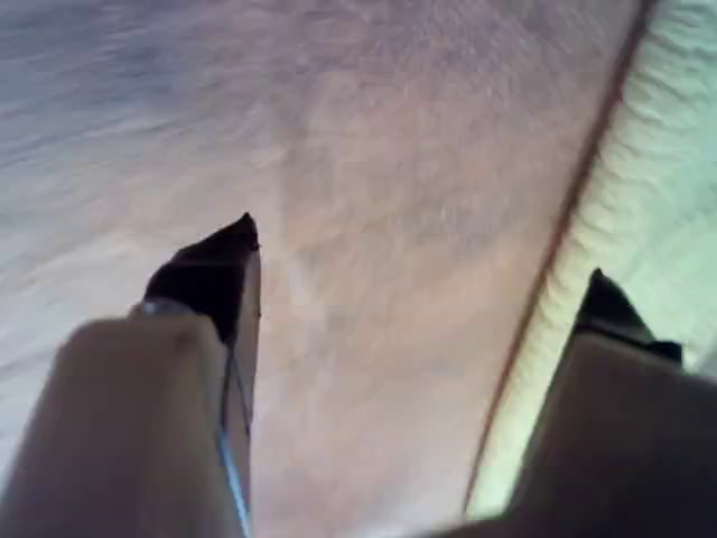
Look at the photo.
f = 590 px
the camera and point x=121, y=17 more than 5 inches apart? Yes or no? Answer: no
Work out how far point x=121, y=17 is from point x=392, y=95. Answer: 1.8 inches
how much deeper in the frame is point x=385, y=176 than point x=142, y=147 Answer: 1.0 inches
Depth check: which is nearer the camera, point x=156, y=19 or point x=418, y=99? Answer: point x=156, y=19
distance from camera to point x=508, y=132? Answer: 4.8 inches
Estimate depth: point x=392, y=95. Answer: 4.0 inches
